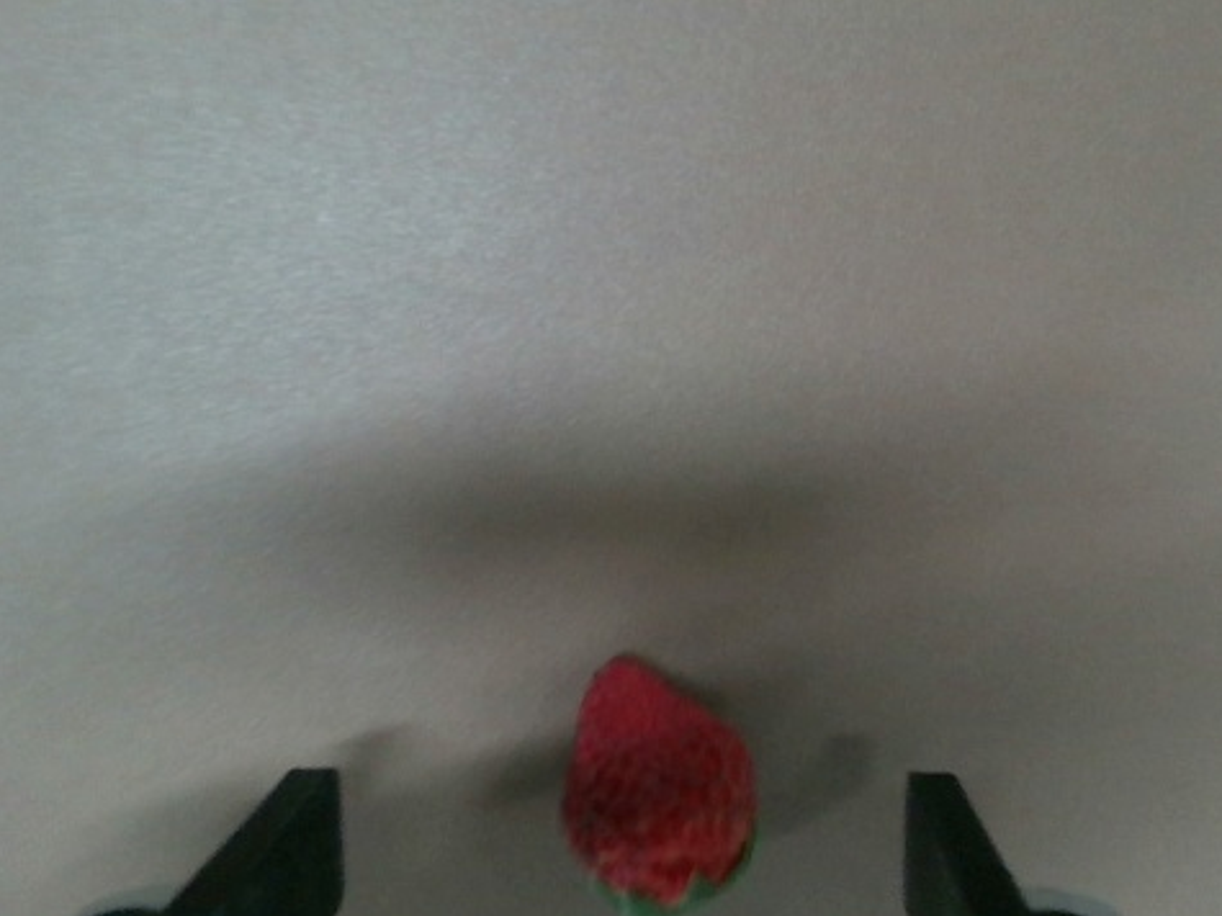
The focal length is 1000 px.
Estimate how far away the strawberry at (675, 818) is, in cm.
15.1
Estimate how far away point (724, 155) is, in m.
0.16
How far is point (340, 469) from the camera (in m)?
0.15
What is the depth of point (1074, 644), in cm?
18.3
